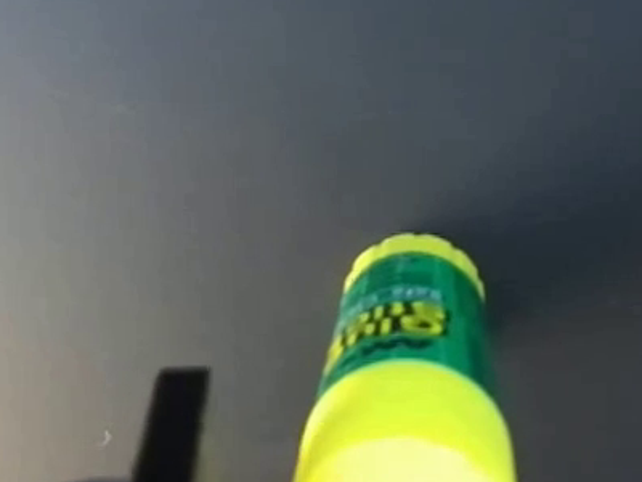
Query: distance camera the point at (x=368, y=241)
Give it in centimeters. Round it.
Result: That's 26 cm.
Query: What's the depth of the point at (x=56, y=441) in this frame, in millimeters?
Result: Roughly 274 mm from the viewpoint.
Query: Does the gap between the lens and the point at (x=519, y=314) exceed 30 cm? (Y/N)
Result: N
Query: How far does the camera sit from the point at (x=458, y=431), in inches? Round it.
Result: About 6 in.
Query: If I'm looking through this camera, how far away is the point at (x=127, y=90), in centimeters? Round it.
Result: 25 cm or so.
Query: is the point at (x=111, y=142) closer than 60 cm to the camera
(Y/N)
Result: Y
